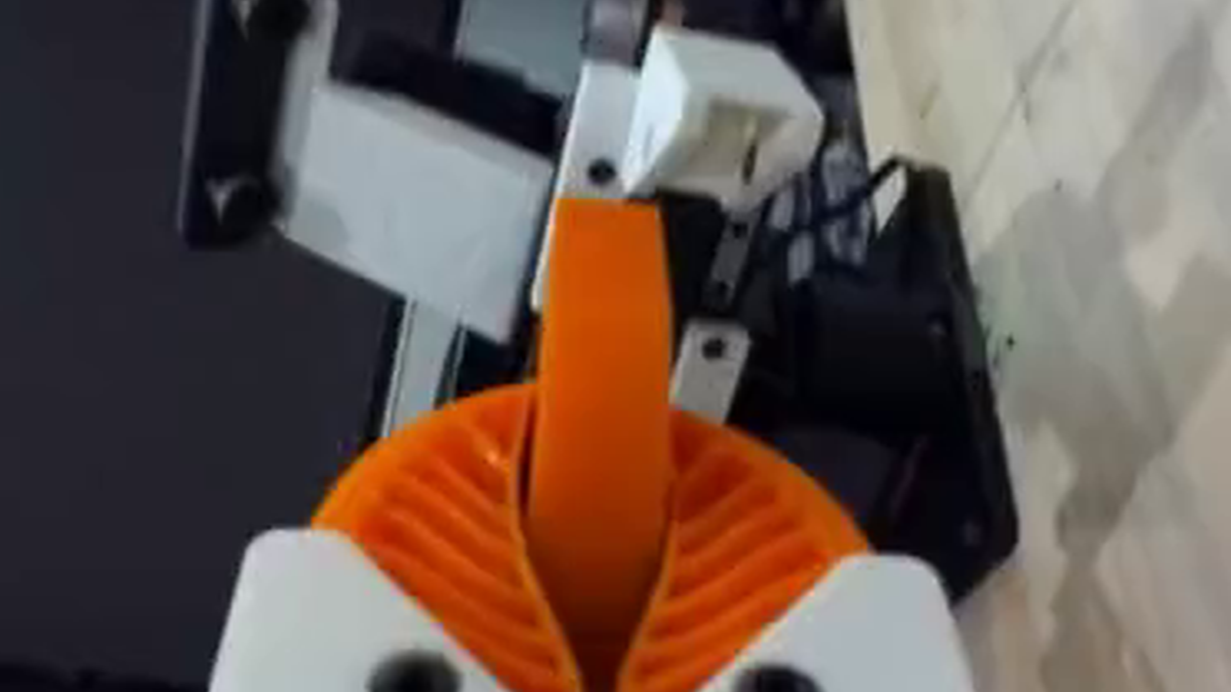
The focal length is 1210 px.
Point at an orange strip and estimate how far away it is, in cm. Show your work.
Location: (607, 372)
Opposite edges: (531, 450), (670, 450)
Size in pixels = 670 - 531 = 139 px
Real size ≈ 2.0 cm
Distance = focal length × real size / size in pixels = 1210 × 2.0 / 139 = 17.4 cm
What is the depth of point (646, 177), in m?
0.309
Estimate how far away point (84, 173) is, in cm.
260.5
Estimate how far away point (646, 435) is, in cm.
17.5
